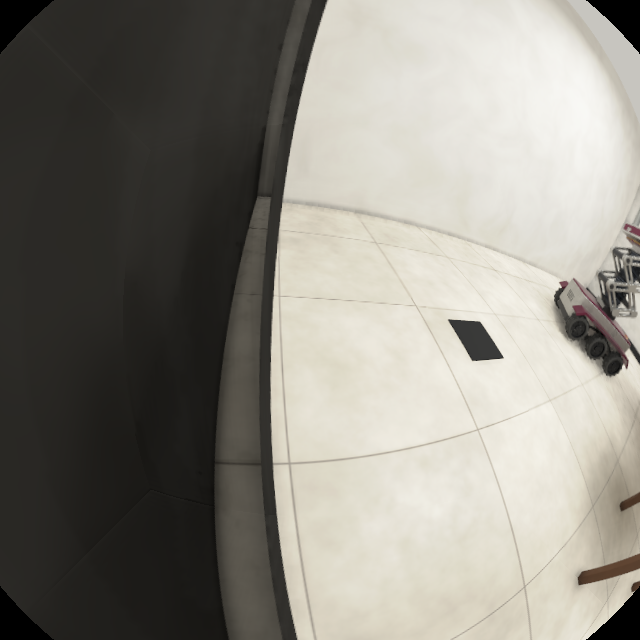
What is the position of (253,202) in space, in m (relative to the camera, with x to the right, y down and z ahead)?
(-0.312, -0.552, 1.062)

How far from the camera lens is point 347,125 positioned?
102.2cm

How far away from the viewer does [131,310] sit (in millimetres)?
117

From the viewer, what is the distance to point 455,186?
130.6 cm

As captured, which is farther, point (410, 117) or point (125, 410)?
point (410, 117)

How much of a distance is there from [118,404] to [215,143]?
0.297 meters

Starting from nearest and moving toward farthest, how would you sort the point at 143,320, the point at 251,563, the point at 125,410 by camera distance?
the point at 125,410, the point at 143,320, the point at 251,563

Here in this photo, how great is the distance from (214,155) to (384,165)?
1.265m

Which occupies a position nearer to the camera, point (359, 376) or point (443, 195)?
point (359, 376)

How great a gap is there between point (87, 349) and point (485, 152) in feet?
6.308

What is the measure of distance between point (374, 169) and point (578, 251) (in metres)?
2.867

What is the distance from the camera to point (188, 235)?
0.701 feet

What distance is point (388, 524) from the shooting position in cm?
32.0

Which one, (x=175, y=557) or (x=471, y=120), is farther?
(x=471, y=120)

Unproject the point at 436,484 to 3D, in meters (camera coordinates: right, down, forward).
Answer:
(0.229, 0.324, 0.383)

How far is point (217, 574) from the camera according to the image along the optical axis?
206mm

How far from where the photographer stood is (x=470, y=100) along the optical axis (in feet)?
2.885

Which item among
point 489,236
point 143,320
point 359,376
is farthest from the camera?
point 489,236

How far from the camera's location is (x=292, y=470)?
373mm

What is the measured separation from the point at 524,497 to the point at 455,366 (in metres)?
0.423

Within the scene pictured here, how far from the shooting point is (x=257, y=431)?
0.413 meters

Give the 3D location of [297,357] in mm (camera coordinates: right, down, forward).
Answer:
(-50, 84, 555)

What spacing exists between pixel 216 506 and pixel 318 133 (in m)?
1.467
